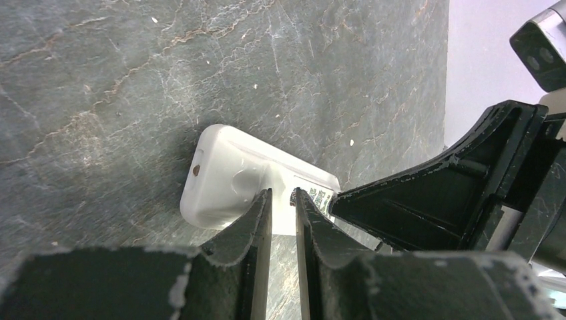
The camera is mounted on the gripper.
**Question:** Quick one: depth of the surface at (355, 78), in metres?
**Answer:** Its depth is about 0.267 metres.

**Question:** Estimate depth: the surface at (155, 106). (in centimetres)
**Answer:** Around 12.1 centimetres.

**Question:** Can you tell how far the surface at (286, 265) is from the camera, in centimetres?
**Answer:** 20.9 centimetres, roughly.

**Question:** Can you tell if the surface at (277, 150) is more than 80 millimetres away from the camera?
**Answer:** Yes.

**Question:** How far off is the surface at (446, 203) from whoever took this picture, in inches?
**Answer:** Depth: 6.6 inches.

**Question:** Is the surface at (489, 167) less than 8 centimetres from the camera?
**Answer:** No.

